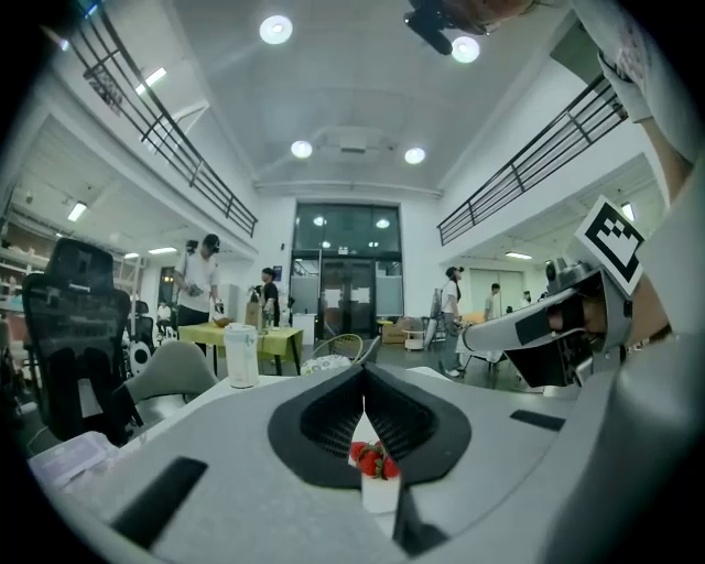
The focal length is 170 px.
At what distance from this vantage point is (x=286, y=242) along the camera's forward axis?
4.825 m

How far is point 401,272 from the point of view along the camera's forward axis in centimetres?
539.7

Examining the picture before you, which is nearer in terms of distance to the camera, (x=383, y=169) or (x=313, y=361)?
(x=313, y=361)

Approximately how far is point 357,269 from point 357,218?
1.815 meters

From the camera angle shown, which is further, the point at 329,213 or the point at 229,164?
the point at 329,213

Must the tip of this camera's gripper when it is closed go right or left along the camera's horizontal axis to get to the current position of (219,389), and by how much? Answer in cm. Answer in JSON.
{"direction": "left", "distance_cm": 40.2}

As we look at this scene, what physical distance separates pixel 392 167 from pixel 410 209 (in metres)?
1.556

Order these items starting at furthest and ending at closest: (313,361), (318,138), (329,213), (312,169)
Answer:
(329,213) → (312,169) → (318,138) → (313,361)

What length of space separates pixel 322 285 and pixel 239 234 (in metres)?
2.744

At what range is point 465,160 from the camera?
390.5 centimetres

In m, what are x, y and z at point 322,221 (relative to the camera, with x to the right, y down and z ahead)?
(-1.214, -2.044, 5.394)

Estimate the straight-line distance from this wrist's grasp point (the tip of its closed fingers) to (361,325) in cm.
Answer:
505.4

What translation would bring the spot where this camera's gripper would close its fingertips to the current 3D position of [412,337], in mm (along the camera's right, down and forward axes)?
(1453, 1440, 4132)

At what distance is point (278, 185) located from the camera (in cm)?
469.7

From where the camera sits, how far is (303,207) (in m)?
5.397

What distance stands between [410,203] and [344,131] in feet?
10.595

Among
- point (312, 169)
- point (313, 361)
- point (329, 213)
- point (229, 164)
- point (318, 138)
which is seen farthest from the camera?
point (329, 213)

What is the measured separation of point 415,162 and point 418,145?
48.8cm

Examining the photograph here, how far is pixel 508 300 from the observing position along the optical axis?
5.305 metres

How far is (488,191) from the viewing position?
320.5 cm

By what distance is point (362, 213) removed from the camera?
5.618 m

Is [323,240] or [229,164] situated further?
[323,240]

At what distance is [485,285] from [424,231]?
10.124ft

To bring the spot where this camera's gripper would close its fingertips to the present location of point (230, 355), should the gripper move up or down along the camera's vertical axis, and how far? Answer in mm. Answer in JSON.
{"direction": "down", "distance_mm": 133}

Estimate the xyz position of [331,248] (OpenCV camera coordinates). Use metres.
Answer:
(-0.870, -1.091, 5.265)

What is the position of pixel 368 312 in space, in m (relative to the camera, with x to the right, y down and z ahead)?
(0.322, 0.935, 5.098)

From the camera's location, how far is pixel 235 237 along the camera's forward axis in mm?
3588
